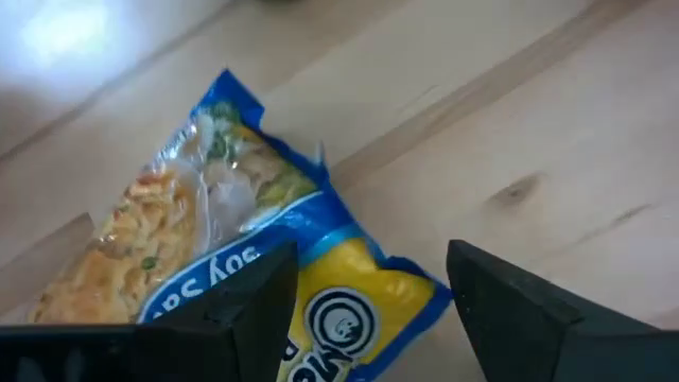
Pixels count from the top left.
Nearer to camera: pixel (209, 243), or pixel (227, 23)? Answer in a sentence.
Pixel (209, 243) is in front.
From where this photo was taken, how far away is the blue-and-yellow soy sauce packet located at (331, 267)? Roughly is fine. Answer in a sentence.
That's 102 mm.
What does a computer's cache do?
It keeps recently or often used data close at hand so it can be reached faster.
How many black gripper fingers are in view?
Two gripper fingers.
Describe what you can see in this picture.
A shiny food packet lies on a pale wooden surface with visible grain and a knot. Dark gripper parts reach in from the bottom of the view. A small part of something dark shows at the top edge.
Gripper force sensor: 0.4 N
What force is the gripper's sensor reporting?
The gripper's force sensor reads 0.4 N.
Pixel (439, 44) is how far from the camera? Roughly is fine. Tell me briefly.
Around 144 mm.
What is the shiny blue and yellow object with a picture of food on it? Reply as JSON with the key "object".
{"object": "food packet"}
